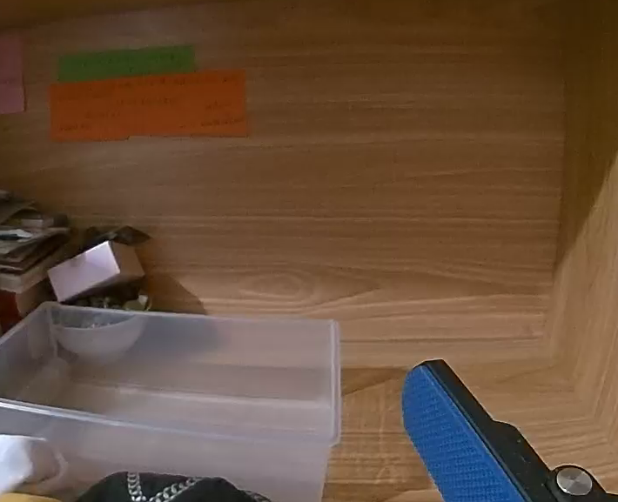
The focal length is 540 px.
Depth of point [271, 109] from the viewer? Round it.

0.49 m

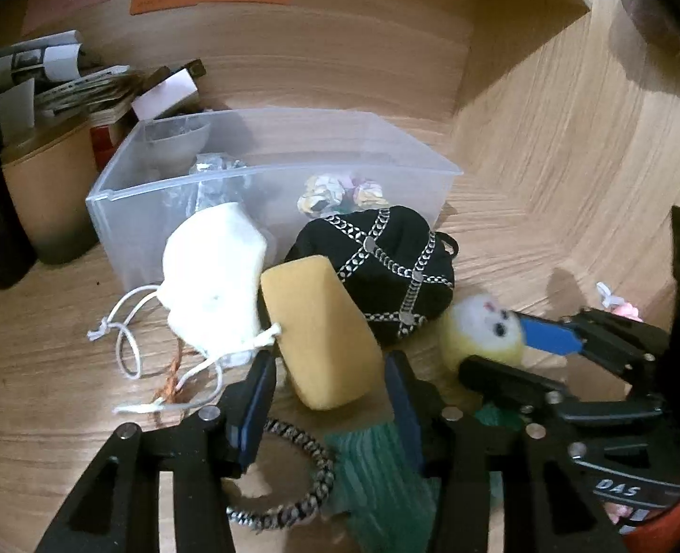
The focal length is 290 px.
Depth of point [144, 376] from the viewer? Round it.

0.12 m

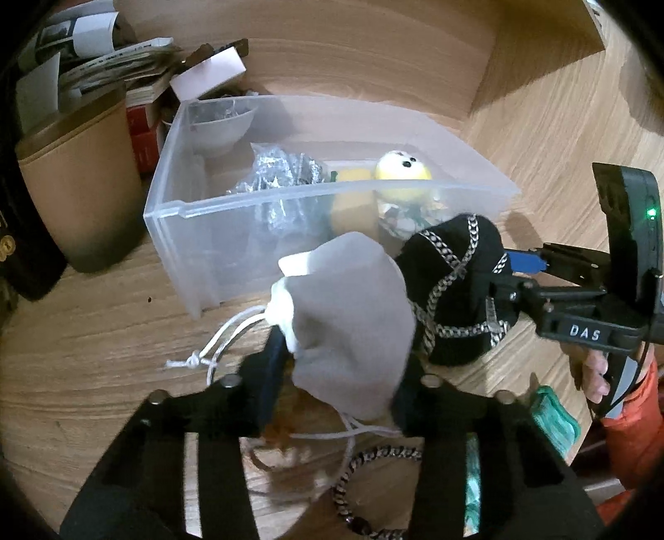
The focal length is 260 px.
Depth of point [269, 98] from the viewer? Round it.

0.18 m

